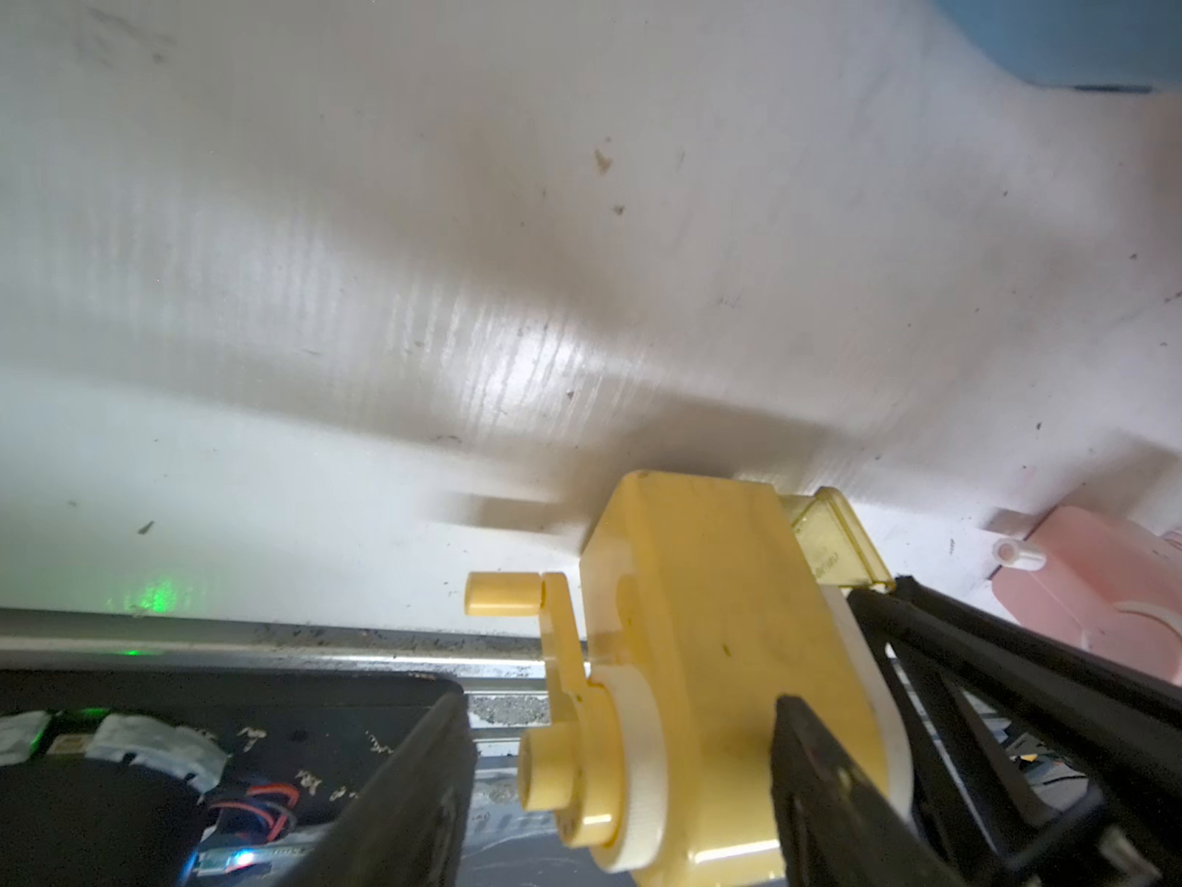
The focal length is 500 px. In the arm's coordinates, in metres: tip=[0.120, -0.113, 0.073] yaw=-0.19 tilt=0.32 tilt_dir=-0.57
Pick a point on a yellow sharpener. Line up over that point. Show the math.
Yellow sharpener: pixel (714, 653)
Going straight down, the gripper lands at: (623, 722)
Gap right in the picture: about 0.022 m
Gap up in the picture: about 0.003 m
Picture right, in the arm's axes = (cos(yaw), sin(yaw)) = (cos(-0.19), sin(-0.19)) = (0.982, -0.189)
Picture up, in the arm's axes = (-sin(yaw), cos(yaw)) = (0.189, 0.982)
Move = gap right * picture right + gap up * picture up = 0.022 * (0.982, -0.189) + 0.003 * (0.189, 0.982) = (0.022, -0.001) m
New position = tip + move = (0.120, -0.113) + (0.022, -0.001) = (0.142, -0.114) m
Distance to move = sqrt(0.022^2 + (-0.001)^2) = 0.022 m
Lined up to begin with (within 0.02 m)? 0.022 >= 0.02, so no
